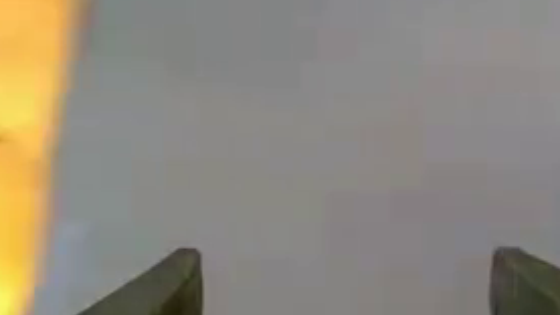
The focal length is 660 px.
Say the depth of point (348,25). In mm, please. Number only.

276

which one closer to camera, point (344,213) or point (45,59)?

point (344,213)

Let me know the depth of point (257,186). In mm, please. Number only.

280

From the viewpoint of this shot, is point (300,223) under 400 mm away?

yes

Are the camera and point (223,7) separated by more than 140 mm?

yes

